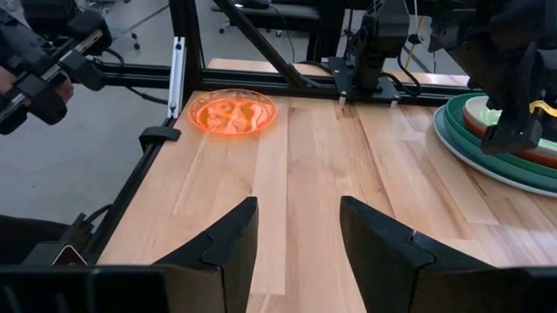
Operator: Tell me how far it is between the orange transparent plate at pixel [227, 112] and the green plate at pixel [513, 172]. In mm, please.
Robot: 446 mm
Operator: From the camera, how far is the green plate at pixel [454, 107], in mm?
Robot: 486 mm
